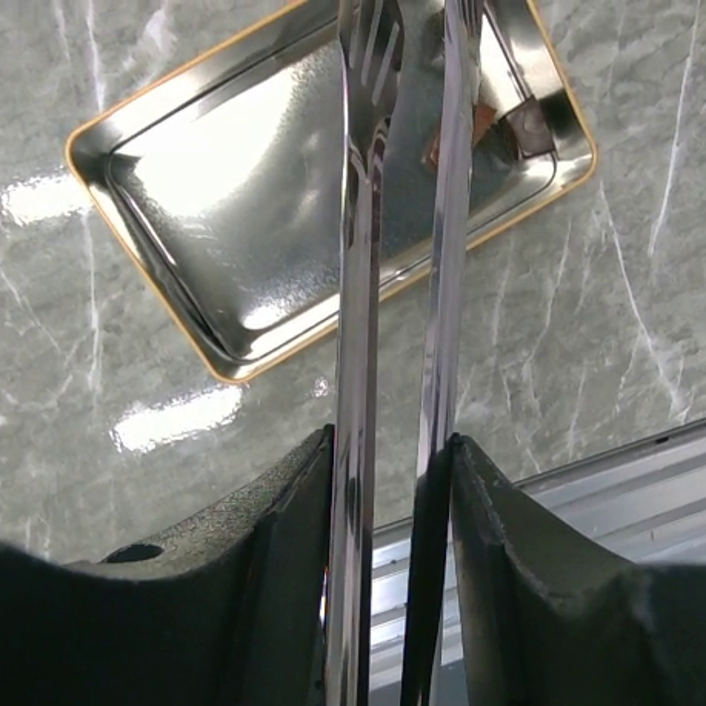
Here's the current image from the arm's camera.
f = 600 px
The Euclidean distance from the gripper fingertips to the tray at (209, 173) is 192 mm.
